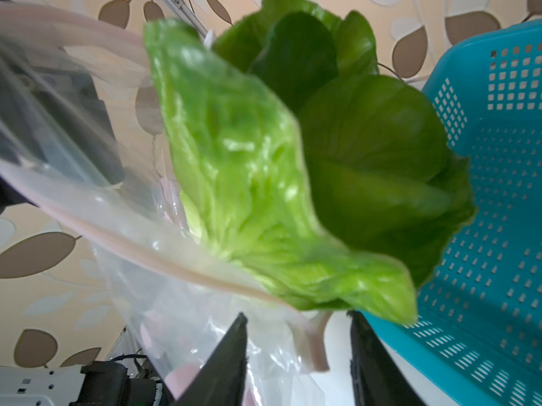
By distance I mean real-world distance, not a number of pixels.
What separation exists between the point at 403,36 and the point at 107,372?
0.791 metres

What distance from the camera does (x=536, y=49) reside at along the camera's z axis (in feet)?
0.728

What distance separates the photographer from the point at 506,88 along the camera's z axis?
0.263 metres

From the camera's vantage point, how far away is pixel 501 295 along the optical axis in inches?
8.30

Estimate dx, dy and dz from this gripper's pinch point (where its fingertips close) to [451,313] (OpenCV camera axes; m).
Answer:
(0.188, 0.065, 0.137)

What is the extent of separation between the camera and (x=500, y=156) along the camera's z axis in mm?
266

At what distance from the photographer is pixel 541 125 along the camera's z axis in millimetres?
250

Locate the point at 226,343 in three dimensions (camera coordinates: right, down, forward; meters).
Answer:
(-0.014, 0.043, 0.077)

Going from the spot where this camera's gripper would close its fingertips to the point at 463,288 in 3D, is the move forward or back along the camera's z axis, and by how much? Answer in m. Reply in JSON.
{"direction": "forward", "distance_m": 0.140}

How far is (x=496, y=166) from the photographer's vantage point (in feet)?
0.864

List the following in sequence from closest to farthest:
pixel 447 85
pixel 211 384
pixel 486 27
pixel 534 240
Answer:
pixel 211 384, pixel 534 240, pixel 447 85, pixel 486 27

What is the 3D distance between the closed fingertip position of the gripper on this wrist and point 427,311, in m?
0.240

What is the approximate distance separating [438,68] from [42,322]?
97.3 centimetres

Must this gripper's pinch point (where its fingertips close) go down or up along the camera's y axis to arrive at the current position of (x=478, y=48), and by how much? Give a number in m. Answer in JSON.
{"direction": "up", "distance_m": 0.232}

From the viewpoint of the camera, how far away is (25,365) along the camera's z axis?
2.084 feet

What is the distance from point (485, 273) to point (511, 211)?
0.246 ft

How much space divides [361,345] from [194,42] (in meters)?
0.088

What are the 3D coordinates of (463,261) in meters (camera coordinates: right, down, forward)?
(0.228, 0.065, 0.246)

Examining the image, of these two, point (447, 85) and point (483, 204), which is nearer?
point (483, 204)

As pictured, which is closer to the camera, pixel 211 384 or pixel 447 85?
pixel 211 384

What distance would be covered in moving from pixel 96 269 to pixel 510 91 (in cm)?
94.0

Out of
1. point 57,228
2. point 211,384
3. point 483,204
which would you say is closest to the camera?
point 211,384

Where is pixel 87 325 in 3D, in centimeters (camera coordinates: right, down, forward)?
(-50.1, 31.6, 69.3)

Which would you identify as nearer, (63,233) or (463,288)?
(463,288)

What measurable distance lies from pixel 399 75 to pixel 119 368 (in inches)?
30.60

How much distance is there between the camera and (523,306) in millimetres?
197

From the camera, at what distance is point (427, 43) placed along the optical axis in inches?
15.57
